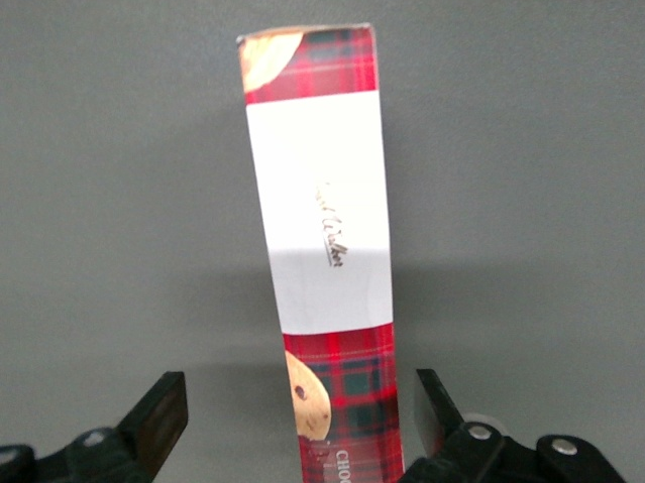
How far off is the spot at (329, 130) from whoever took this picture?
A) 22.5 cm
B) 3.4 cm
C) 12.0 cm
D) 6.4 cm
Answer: C
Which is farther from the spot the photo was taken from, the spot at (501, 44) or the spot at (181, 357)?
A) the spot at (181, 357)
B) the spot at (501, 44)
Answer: A
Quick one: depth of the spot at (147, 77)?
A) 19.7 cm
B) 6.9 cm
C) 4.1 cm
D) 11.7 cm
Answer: A
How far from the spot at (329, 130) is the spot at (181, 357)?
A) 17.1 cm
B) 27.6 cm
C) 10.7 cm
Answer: A
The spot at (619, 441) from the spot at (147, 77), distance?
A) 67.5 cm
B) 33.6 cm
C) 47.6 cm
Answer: B
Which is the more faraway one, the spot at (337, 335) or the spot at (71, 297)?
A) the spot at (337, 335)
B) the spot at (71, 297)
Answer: B
